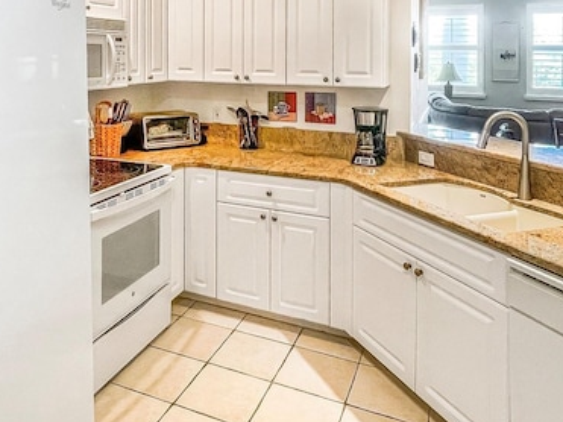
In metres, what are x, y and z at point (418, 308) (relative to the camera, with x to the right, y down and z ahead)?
(0.56, 0.40, 2.48)

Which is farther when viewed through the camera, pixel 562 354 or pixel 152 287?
pixel 152 287

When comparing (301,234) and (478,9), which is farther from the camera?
(478,9)

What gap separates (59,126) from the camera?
1.56 meters

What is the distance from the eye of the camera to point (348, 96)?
12.1 feet

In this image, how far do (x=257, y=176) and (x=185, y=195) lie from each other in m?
0.47

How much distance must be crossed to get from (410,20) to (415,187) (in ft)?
3.57

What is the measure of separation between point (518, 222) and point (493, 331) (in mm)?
724

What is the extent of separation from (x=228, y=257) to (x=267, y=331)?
47cm

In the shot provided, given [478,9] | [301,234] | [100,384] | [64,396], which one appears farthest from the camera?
[478,9]

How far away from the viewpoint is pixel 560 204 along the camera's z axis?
8.36 feet

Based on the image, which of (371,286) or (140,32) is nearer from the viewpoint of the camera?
(371,286)

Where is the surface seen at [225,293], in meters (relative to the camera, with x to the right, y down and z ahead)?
(-0.34, 0.49, 3.38)

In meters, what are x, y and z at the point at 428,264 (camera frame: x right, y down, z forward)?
(0.59, 0.21, 2.39)

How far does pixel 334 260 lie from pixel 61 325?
172 cm

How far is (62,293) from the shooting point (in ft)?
5.38

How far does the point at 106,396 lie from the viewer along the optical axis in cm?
252

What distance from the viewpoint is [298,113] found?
12.5ft

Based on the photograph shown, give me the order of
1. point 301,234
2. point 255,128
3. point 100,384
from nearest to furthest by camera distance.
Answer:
point 100,384 → point 301,234 → point 255,128

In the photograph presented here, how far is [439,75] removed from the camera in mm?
8770

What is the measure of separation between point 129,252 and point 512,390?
65.6 inches

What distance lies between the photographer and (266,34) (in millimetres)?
3477

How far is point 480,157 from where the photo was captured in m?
2.94
